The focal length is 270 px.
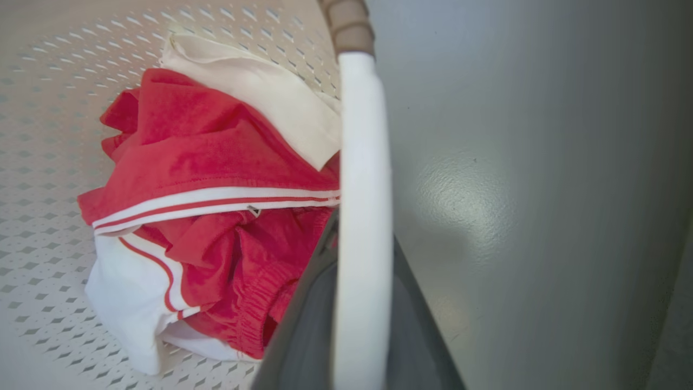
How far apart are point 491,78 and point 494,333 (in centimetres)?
17.9

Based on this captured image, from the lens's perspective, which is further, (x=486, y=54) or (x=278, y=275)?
(x=486, y=54)

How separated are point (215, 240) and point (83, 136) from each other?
162mm

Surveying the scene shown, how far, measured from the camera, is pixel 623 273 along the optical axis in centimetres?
17.1

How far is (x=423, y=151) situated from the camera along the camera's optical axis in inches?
7.52

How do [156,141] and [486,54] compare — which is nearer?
[156,141]

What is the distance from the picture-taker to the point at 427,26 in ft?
0.630

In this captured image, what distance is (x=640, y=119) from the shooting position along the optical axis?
15.8 centimetres

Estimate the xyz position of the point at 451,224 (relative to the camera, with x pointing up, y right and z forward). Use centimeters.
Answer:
(-2.2, 7.5, 18.7)

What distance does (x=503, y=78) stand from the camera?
17.9 centimetres

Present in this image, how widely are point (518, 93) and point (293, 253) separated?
18.1 centimetres

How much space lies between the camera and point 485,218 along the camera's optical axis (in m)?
0.182

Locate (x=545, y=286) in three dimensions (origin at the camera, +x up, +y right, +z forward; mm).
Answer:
(-64, 136, 177)

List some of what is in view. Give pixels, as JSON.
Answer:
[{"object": "laundry basket", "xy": [43, 108]}]

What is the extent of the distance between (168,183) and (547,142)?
228mm

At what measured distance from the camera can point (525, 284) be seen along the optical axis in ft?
0.585

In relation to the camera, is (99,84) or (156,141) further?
(99,84)

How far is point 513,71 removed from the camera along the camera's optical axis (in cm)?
17.7
